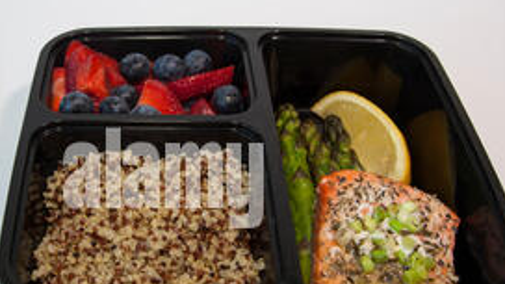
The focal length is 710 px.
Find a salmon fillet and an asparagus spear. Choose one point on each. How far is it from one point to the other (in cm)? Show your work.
Salmon fillet: pixel (381, 238), depth ≈ 33.9 cm
Asparagus spear: pixel (299, 192), depth ≈ 36.8 cm
Offset in the image plane ≈ 4.0 cm
Depth offset = 36.8 − 33.9 = 2.9 cm
Total distance = √(offset in the image plane² + depth offset²) = √(4.0² + 2.9²) = 4.9 cm
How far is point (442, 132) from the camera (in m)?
0.37
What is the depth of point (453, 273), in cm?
34.0
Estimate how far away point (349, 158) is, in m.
0.39
